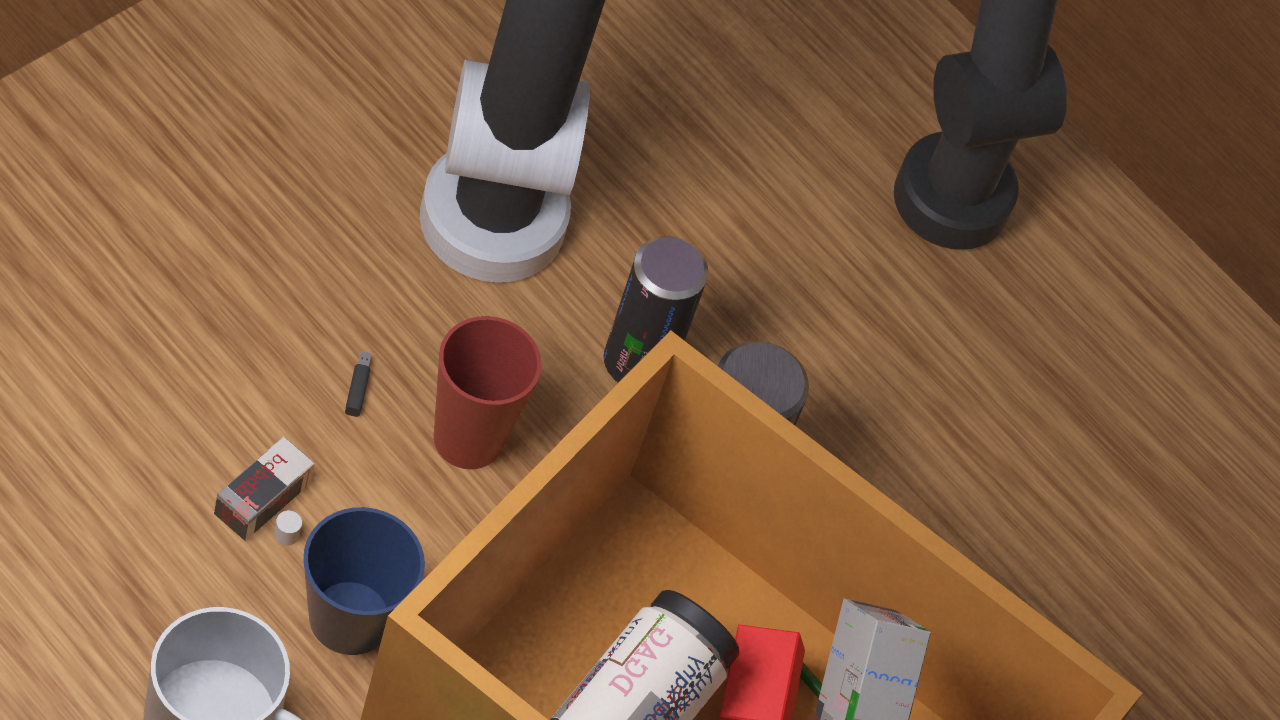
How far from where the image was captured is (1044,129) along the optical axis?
2600 millimetres

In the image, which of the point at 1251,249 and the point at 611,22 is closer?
the point at 611,22

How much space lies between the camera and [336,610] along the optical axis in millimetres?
2358

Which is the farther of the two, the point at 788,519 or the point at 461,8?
the point at 461,8

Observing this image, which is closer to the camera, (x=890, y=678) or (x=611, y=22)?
(x=890, y=678)

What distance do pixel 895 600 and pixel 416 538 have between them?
0.330m

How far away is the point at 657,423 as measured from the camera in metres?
2.474

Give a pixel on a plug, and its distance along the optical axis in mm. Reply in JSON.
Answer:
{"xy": [358, 385], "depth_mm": 2530}

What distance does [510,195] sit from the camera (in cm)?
255.1

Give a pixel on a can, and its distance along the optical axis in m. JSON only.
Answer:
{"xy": [655, 301], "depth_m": 2.480}

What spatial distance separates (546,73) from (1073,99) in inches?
53.11

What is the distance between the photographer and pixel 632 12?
9.074 feet

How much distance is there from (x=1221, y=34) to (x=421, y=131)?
51.86 inches

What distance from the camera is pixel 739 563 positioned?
2.521 meters

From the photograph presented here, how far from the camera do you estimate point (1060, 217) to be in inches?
107.78

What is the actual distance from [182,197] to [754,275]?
1.408ft

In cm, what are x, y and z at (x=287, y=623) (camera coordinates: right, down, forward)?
(-24.2, 18.1, 243.4)

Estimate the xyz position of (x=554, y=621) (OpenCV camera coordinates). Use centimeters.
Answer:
(-6.0, 18.2, 246.9)

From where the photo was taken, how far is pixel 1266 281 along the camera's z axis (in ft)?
11.687
